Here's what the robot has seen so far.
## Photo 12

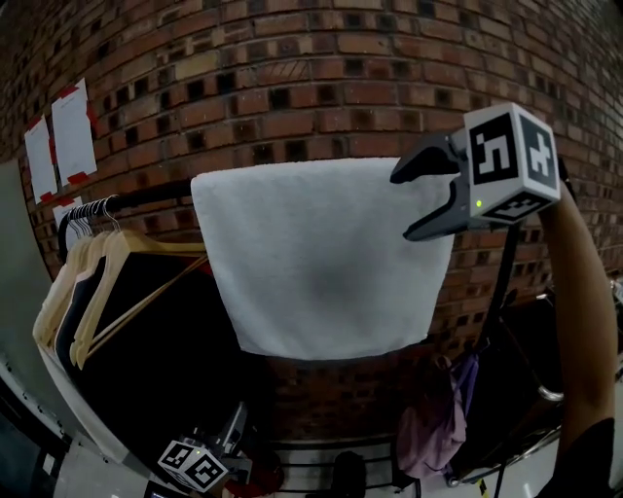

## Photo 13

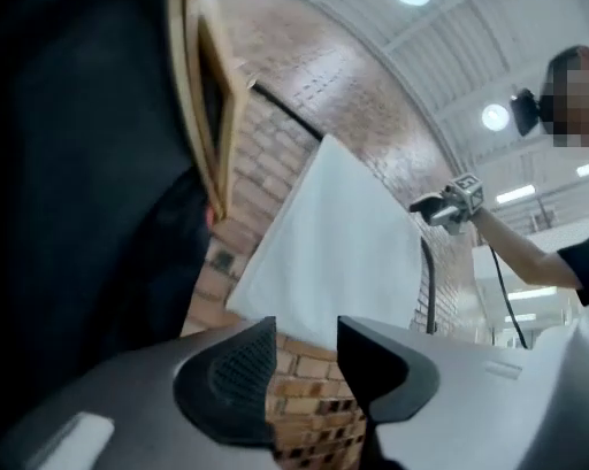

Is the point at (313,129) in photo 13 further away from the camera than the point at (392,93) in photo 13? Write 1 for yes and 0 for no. 0
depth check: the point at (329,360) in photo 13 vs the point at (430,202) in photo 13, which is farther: point at (329,360) in photo 13
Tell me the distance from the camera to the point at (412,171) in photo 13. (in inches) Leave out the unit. 45.3
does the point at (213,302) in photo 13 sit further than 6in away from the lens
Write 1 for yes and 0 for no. 1
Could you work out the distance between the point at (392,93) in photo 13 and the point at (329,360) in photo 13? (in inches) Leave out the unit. 103.9
